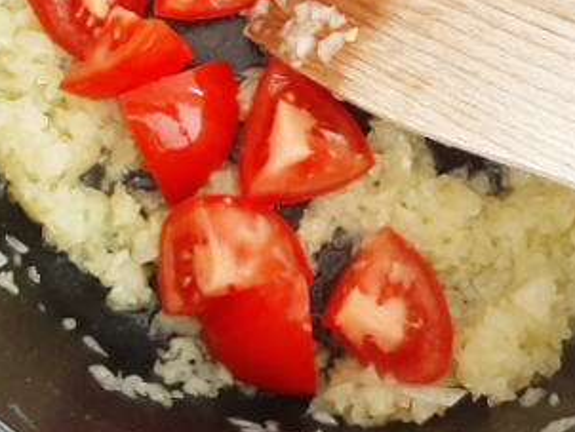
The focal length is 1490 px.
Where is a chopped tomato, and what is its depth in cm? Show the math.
Pixel: (393, 311)
Endpoints: (362, 246), (425, 381)
Apparent size = √((425 - 362)² + (381 - 246)²) = 149 px
True size ≈ 4.0 cm
Distance from the camera = focal length · true size / apparent size = 1490 · 4.0 / 149 = 40.0 cm
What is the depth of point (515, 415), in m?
0.395
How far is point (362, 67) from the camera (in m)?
0.391
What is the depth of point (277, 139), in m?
0.407
